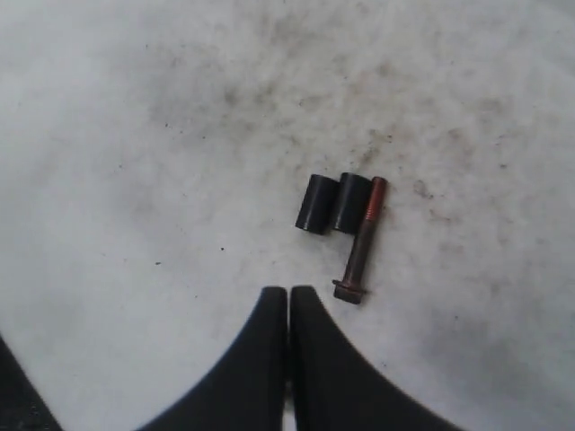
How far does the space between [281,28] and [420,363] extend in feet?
0.747

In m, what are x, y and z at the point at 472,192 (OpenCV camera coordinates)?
(0.102, -0.002, 0.245)

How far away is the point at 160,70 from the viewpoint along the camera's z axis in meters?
0.327

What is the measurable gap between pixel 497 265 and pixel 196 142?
0.202m

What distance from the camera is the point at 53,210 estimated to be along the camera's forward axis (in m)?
0.331

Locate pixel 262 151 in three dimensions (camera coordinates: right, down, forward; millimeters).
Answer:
(-17, -29, 289)

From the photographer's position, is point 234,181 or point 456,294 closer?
point 456,294

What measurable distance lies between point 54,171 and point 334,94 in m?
0.220

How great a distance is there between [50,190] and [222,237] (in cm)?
14.9

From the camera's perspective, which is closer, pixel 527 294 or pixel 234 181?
pixel 527 294

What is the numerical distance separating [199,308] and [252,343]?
205 millimetres

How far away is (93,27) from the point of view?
355 millimetres

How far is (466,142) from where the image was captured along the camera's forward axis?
25.2cm

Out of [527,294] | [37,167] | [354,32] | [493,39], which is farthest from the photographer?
[37,167]

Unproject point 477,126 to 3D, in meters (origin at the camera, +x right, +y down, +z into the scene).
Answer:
(0.107, -0.039, 0.252)

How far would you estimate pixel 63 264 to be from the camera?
0.319 meters

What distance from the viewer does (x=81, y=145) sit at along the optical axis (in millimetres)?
335

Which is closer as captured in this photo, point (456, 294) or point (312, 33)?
point (456, 294)

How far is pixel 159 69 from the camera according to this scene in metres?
0.327

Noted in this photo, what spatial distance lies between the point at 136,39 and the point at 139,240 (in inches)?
6.13

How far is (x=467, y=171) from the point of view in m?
0.248

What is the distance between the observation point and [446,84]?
262mm

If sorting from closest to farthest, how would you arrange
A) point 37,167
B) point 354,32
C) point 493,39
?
point 493,39 < point 354,32 < point 37,167
